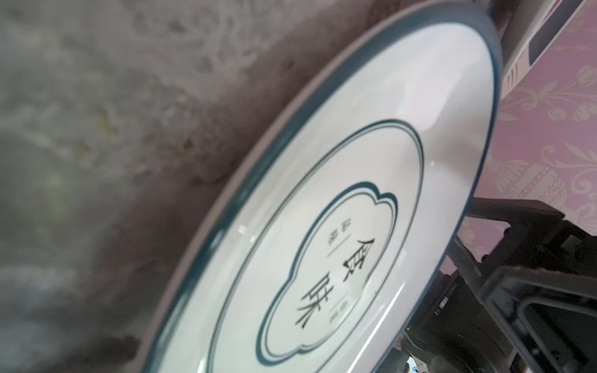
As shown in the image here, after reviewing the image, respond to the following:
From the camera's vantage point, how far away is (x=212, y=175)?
0.066m

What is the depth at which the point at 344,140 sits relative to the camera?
0.085 m

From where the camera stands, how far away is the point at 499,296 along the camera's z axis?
13.5 centimetres

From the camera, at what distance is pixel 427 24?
3.13 inches

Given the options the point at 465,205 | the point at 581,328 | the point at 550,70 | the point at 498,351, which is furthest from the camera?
the point at 550,70

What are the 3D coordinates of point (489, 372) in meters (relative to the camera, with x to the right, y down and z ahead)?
(0.144, 0.132, 0.266)

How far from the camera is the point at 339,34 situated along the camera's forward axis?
68 millimetres

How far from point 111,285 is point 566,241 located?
0.225 meters

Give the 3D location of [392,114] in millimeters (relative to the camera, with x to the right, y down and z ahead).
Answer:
(26, -19, 96)

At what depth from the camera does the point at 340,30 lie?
0.068m

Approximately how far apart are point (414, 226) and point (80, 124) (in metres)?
0.144

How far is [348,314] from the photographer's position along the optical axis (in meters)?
0.153

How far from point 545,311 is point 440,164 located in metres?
0.067

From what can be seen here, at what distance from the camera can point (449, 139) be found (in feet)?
0.439

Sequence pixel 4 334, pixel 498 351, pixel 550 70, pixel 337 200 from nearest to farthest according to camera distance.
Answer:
pixel 4 334
pixel 337 200
pixel 498 351
pixel 550 70

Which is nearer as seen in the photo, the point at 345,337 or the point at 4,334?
the point at 4,334

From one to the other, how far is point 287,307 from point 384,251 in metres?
0.060

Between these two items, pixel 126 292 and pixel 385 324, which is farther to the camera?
pixel 385 324

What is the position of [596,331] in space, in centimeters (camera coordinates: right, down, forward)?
(11.4, 5.2, 13.5)

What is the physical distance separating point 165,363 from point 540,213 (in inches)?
7.98

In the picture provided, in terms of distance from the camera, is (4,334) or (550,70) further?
(550,70)

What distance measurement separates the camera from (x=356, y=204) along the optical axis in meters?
0.113
